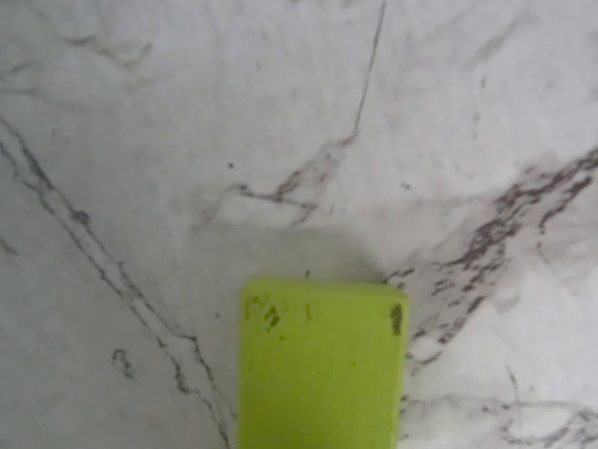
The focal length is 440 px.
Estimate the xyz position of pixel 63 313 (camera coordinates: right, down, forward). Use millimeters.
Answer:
(-48, 18, 91)

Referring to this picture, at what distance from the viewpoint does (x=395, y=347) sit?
0.250ft

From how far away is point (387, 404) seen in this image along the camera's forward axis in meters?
0.076

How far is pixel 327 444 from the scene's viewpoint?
0.249ft

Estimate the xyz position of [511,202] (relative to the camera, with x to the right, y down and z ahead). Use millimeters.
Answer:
(43, -4, 91)

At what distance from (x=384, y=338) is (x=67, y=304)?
0.064 metres

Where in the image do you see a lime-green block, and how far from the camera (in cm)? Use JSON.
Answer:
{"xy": [318, 446], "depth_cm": 7.6}

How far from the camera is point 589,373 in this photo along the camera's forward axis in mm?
91

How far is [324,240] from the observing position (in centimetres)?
9.1

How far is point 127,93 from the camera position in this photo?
90mm

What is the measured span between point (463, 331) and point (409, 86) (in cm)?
4.7

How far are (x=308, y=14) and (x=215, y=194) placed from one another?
36mm

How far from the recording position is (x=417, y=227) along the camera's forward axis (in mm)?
91

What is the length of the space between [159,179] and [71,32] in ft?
0.095

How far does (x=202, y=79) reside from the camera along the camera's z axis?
9.0cm
